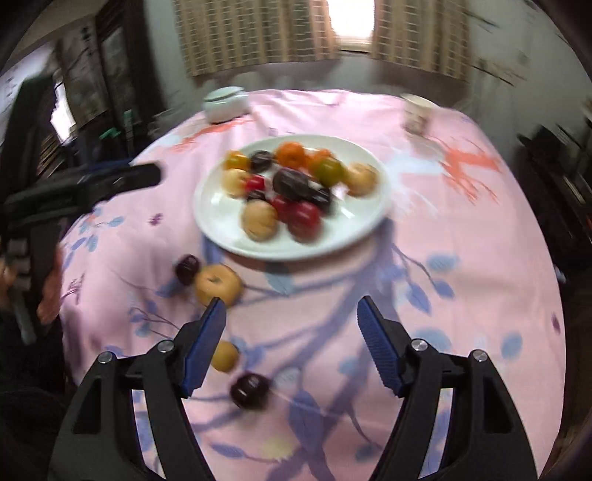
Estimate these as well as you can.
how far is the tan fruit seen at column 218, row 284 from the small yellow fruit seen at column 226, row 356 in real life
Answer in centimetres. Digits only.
6.7
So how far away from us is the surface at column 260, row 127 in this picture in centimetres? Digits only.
47.7
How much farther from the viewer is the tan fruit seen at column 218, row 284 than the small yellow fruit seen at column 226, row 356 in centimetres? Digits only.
3.5
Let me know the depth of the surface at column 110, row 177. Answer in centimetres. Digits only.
10.1
